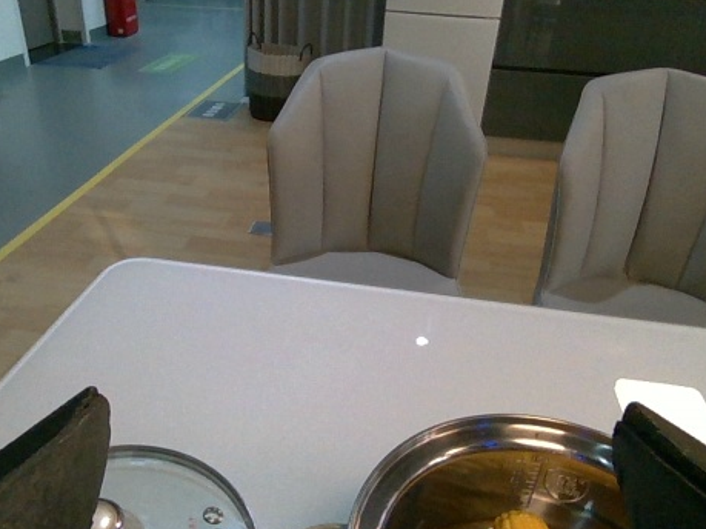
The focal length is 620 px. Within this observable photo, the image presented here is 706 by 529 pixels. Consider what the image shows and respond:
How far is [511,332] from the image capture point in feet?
2.504

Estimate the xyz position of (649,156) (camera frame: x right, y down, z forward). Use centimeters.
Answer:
(63.6, -23.2, 137.7)

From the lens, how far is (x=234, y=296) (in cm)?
79.3

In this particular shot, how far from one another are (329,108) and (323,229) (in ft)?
0.959

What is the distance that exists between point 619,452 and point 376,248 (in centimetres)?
143.8

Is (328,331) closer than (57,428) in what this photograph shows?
No

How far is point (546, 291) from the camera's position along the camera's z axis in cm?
142.8

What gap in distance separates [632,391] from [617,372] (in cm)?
3.0

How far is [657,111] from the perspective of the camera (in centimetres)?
136.8

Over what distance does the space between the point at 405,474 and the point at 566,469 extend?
0.112 metres

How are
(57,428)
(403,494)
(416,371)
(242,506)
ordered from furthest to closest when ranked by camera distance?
(416,371), (242,506), (403,494), (57,428)

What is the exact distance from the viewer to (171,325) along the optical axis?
28.62 inches

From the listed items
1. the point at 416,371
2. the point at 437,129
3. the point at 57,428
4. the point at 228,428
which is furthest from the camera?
the point at 437,129

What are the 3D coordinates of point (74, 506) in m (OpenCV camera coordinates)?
(-0.040, 0.035, 0.083)

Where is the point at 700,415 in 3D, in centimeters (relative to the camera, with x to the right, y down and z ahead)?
(36.1, 15.8, 66.1)

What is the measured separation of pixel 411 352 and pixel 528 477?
0.316m

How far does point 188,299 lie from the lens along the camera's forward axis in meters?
0.779

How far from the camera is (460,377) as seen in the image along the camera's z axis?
684 millimetres

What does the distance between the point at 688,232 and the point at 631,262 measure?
0.428 feet

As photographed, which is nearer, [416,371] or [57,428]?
[57,428]

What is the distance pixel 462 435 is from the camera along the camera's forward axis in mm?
395

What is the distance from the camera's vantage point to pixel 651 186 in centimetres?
139.7

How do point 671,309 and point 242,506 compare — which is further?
point 671,309
